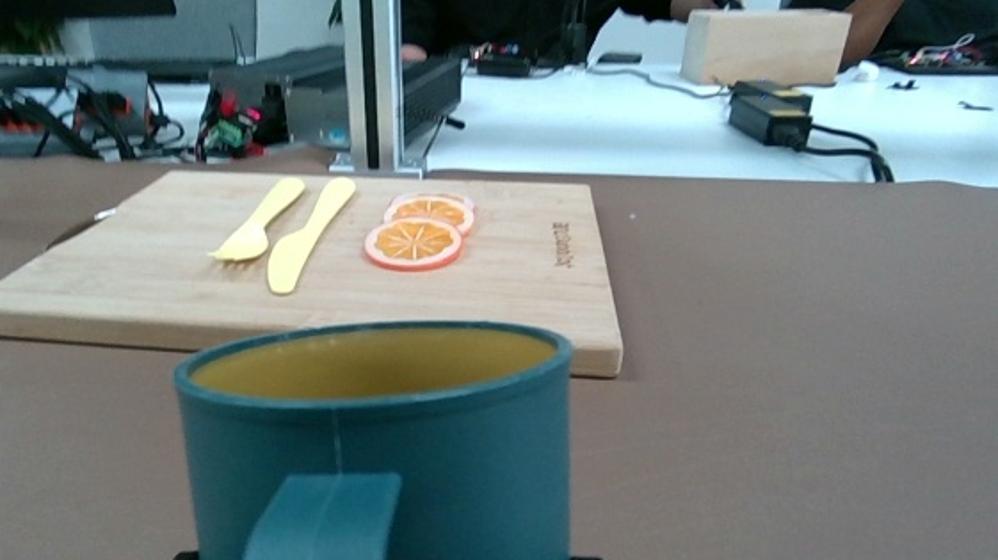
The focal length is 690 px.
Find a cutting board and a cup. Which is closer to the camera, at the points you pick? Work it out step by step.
Cutting board: pixel (137, 281), depth ≈ 37.3 cm
Cup: pixel (379, 468), depth ≈ 10.8 cm
Compare the depths: 10.8 < 37.3
Closer to the camera: cup
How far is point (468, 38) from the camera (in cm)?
127.3
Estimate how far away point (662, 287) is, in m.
0.399
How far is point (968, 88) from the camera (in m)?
0.961
